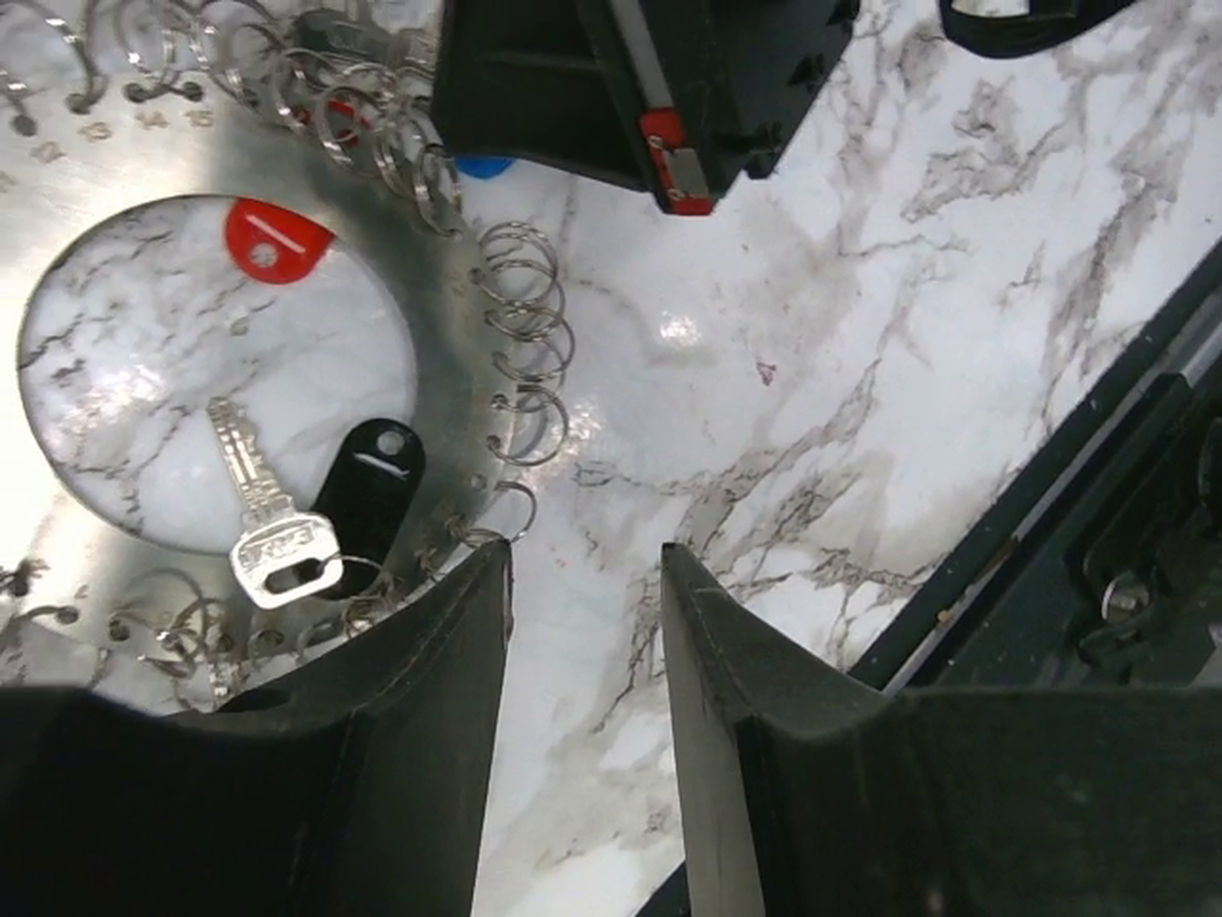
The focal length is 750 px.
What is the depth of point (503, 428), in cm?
21.2
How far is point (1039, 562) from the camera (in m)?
0.311
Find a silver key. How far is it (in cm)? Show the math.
Location: (281, 539)
Edges: (235, 405), (299, 597)
Span in pixels = √((299 − 235)² + (597 − 405)²) = 202 px
Actual span ≈ 5.1 cm
Depth = focal length × actual span / span in pixels = 750 × 5.1 / 202 = 18.9 cm
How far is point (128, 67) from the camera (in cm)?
16.8
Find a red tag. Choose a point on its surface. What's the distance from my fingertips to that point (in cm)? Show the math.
Where the fingertips would meet: at (584, 562), depth ≈ 14.9 cm
Red tag: at (273, 243), depth ≈ 18.3 cm
Forward = object depth − fingertip depth = 18.3 − 14.9 = 3.4 cm
Right of the fingertips ≈ -7.8 cm
Down from the fingertips ≈ -7.4 cm
Straight-line distance = √(forward² + right² + down²) = √(3.4² + (-7.8)² + (-7.4)²) = 11.3 cm
